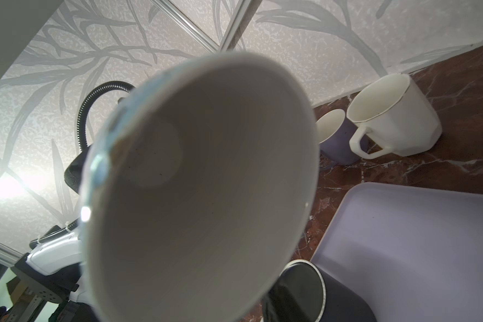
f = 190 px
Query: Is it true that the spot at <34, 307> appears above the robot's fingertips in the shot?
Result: No.
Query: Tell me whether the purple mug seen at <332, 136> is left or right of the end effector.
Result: The purple mug seen at <332, 136>? right.
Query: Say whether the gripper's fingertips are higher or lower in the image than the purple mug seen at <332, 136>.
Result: The gripper's fingertips are lower in the image.
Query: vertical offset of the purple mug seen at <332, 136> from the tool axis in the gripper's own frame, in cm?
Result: In gripper coordinates, the vertical correction needed to align with the purple mug seen at <332, 136> is 3cm down.
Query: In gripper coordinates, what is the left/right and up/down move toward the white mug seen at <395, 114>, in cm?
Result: The sideways and vertical offset from the gripper's axis to the white mug seen at <395, 114> is 25cm to the right and 3cm up.
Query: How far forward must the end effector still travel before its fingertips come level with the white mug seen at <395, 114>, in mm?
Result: I'd say 196mm.
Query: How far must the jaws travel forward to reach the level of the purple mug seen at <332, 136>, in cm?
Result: Close to 29cm.
